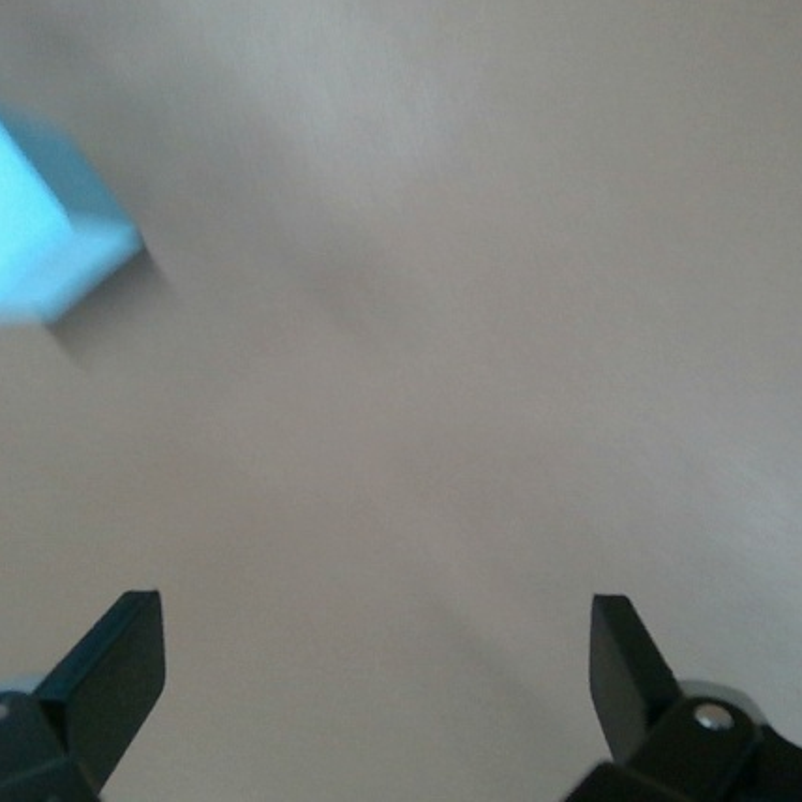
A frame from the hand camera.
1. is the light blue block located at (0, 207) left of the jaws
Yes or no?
Yes
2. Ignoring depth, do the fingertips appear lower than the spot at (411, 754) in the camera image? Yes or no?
No
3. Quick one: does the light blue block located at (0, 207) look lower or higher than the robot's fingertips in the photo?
Higher
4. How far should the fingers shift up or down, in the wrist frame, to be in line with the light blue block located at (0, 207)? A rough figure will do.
Up by 4in
